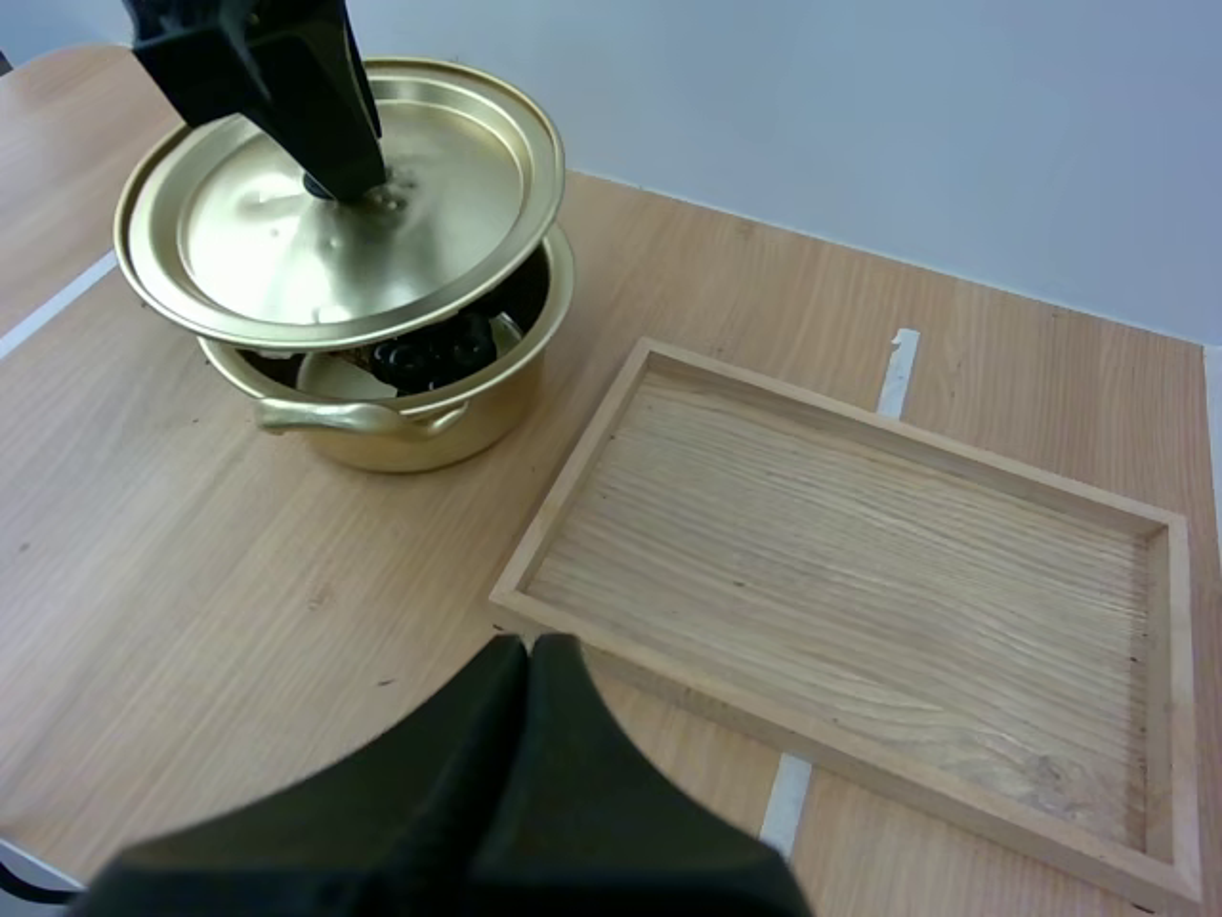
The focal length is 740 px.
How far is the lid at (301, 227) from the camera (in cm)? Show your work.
Physical size ≈ 16.8 cm
Edges: (135, 287), (557, 135)
Size in the image = √((557 - 135)² + (287 - 135)²) = 449 px
Distance = focal length · physical size / size in the image = 740 · 16.8 / 449 = 27.7 cm
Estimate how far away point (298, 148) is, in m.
0.238
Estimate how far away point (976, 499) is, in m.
0.341
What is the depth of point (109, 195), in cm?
46.7
